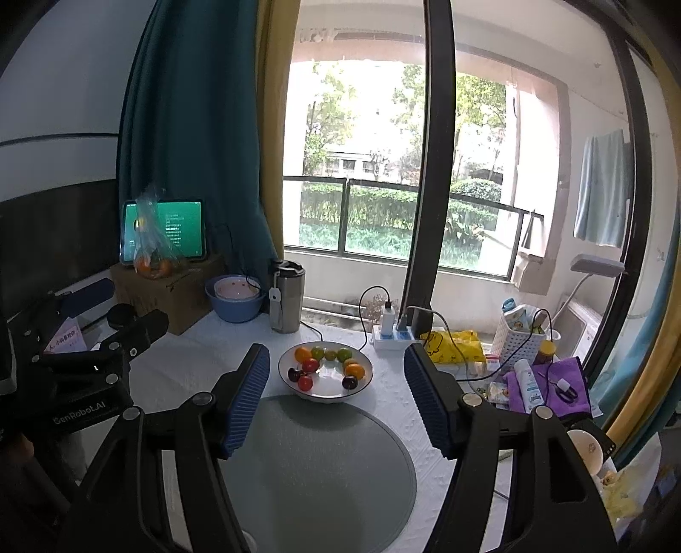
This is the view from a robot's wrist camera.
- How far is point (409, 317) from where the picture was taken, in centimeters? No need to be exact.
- 62 centimeters
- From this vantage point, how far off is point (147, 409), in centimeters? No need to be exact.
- 32 centimeters
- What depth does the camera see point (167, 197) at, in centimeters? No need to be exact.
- 60 centimeters
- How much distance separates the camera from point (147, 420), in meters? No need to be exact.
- 0.07 meters
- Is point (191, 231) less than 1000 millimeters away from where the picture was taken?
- yes
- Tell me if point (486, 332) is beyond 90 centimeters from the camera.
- yes
